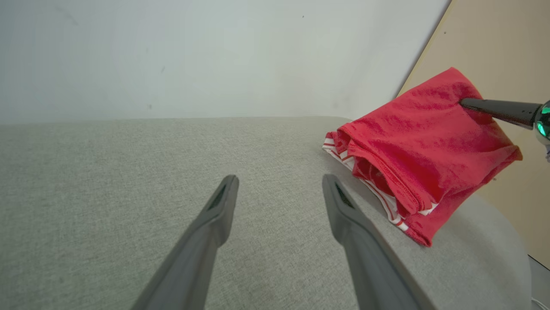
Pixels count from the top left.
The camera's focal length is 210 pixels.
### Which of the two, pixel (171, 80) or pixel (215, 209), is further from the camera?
pixel (171, 80)

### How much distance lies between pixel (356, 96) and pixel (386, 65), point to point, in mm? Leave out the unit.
173

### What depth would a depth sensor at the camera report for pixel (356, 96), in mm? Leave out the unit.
886

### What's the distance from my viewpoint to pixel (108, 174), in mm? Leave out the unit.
173

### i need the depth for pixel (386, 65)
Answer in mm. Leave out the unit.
865

